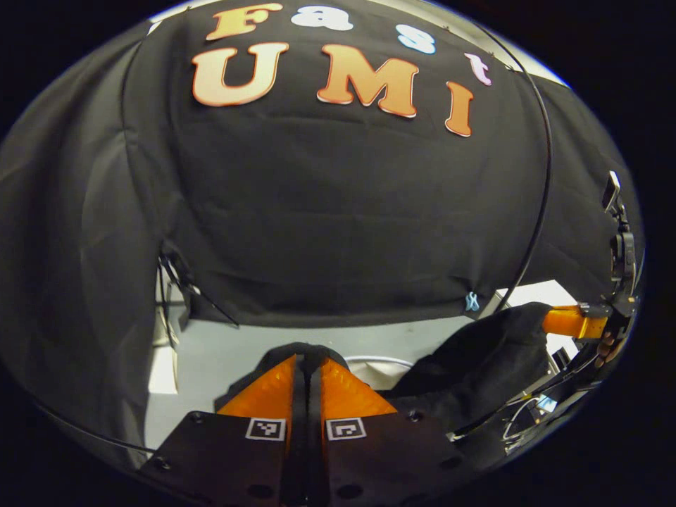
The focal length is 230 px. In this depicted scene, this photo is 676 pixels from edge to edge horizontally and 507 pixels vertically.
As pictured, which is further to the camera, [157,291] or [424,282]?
[424,282]

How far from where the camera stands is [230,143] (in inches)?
22.91

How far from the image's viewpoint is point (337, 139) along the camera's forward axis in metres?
0.648

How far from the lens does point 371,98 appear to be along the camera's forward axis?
1.861ft

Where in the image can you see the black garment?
(476,351)

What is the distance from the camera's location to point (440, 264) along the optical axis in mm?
1034

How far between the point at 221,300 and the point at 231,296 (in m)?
0.055

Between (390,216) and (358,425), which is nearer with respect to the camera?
(358,425)

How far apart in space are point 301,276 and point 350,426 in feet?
3.114

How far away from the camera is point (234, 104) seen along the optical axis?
493mm

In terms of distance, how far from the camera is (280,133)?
60.0cm

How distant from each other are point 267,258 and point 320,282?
28.1 centimetres

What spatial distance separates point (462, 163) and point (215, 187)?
94.4 cm

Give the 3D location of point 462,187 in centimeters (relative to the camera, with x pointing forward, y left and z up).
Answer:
(79.8, -52.4, 30.5)

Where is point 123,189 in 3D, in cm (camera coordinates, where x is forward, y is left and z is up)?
(43.5, 65.7, 23.8)

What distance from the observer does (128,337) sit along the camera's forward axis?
47.4 cm

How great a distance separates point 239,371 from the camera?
753mm

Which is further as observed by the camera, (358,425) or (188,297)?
(188,297)
